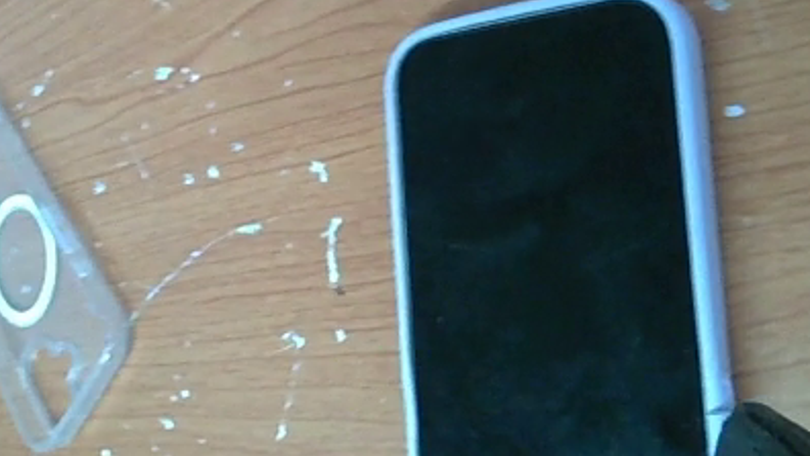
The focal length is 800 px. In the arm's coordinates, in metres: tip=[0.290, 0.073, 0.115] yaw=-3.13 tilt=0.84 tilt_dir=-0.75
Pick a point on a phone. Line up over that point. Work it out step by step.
Phone: at (569, 399)
Where the gripper would land: (617, 319)
Offset right in the image ≈ -0.011 m
Offset up in the image ≈ -0.019 m
Image right, in the arm's axes = (cos(yaw), sin(yaw)) = (cos(-3.13), sin(-3.13)) = (-1.000, -0.012)
Image up, in the arm's axes = (-sin(yaw), cos(yaw)) = (0.012, -1.000)
Move = offset right × image right + offset up × image up = -0.011 × (-1.000, -0.012) + (-0.019) × (0.012, -1.000) = (0.011, 0.019) m
Target = tip + move = (0.290, 0.073) + (0.011, 0.019) = (0.301, 0.092) m
Distance to move = √(0.011² + 0.019²) = 0.022 m
Already lined up (within 0.02 m)? 0.022 ≥ 0.02, so no
